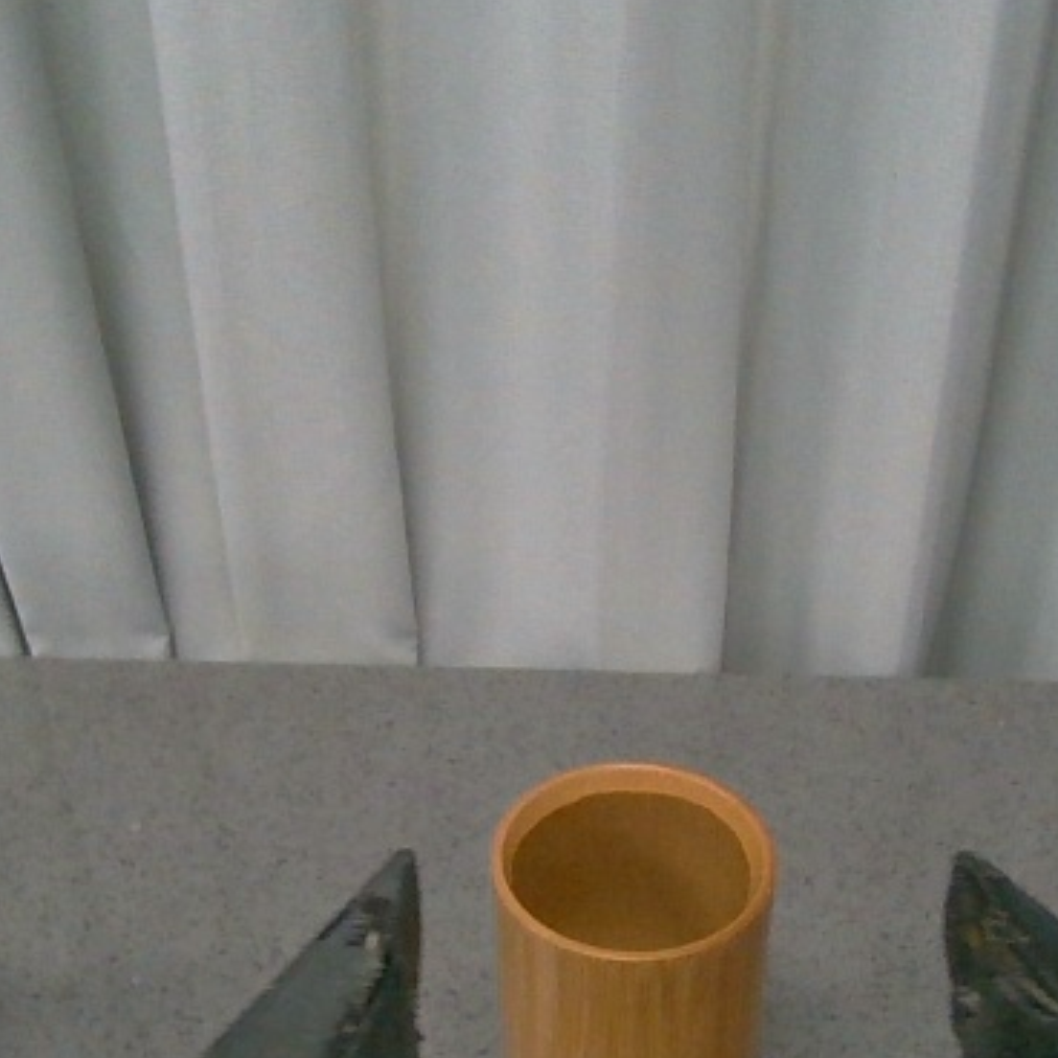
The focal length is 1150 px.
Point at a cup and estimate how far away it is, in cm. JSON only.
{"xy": [633, 869], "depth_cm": 37.1}
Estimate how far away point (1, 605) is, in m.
0.635
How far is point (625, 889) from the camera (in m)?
0.374
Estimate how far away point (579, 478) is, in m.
0.585
